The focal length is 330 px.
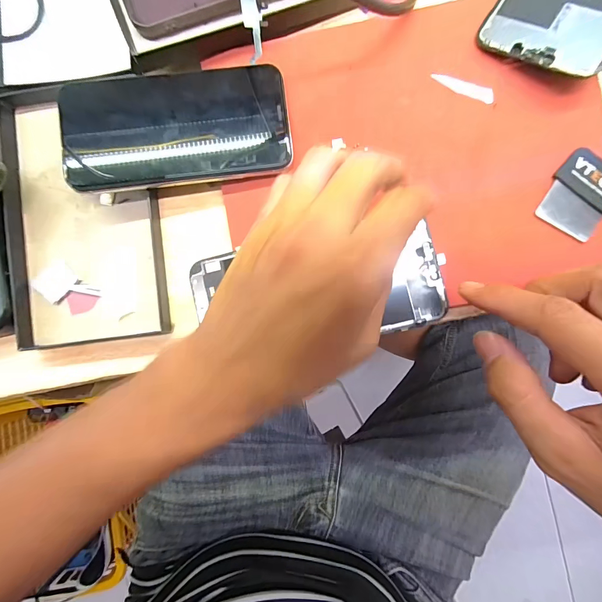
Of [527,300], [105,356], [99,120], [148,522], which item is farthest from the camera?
[148,522]

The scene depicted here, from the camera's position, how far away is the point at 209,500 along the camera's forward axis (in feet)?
1.133

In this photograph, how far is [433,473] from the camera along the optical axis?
37.4 centimetres

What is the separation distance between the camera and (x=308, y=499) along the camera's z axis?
34.3cm

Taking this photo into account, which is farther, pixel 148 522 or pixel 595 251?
pixel 148 522

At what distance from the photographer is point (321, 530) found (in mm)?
330

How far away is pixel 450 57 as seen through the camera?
0.692 feet

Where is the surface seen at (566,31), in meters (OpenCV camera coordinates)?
(0.158, -0.161, 0.196)

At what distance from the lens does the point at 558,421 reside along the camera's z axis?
14.3 cm

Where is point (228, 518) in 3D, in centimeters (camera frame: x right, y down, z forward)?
(-7.5, 22.4, 33.8)

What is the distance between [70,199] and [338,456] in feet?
1.165

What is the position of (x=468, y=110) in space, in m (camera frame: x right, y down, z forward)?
(0.108, -0.122, 0.211)

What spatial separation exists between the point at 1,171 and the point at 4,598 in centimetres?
24.0

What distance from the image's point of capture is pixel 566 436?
0.461ft

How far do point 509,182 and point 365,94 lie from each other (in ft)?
0.357

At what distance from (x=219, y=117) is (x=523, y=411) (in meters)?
0.232

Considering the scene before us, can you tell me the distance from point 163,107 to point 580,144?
0.260m

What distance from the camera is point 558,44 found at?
7.70 inches

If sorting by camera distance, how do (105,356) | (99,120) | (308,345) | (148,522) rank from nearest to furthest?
1. (308,345)
2. (99,120)
3. (105,356)
4. (148,522)

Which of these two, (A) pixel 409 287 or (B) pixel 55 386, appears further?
(B) pixel 55 386

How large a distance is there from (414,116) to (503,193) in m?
0.076

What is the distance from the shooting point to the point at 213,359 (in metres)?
0.143

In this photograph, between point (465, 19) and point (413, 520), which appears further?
point (413, 520)
